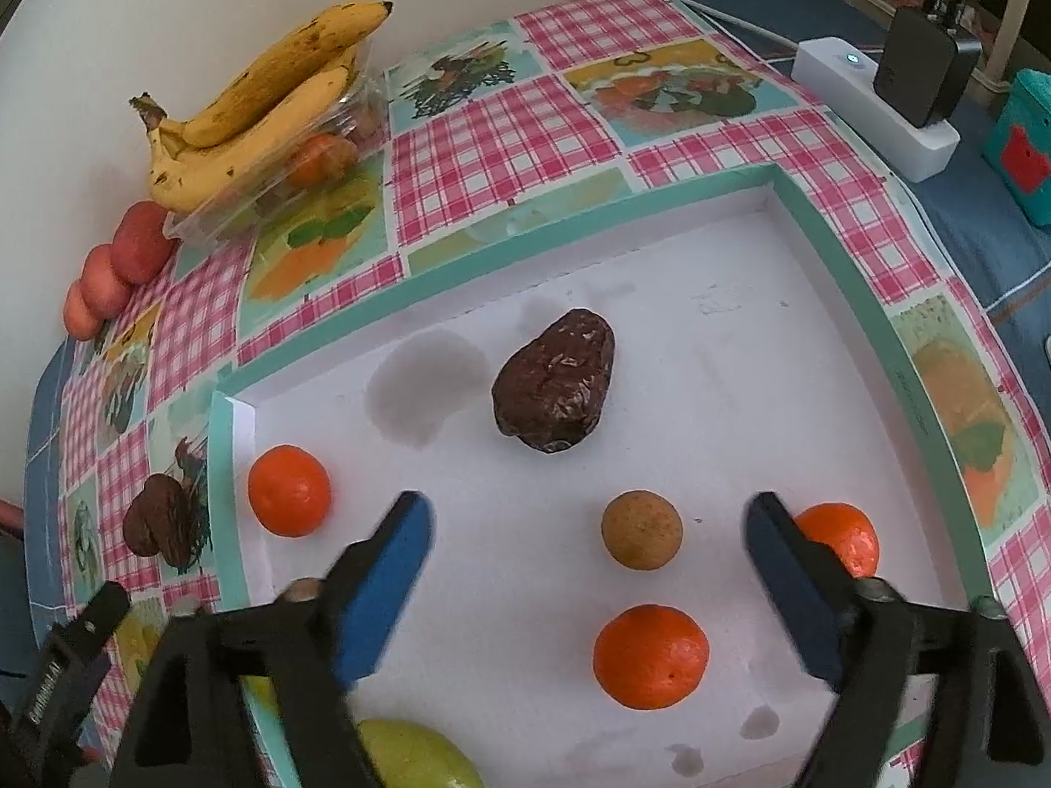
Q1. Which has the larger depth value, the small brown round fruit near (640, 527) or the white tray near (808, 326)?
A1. The white tray

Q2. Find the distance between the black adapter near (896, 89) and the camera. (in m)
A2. 0.172 m

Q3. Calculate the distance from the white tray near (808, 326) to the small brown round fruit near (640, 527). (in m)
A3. 0.108 m

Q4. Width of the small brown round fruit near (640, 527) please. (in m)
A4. 0.027 m

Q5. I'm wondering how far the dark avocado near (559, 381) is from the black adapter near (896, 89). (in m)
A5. 0.246 m

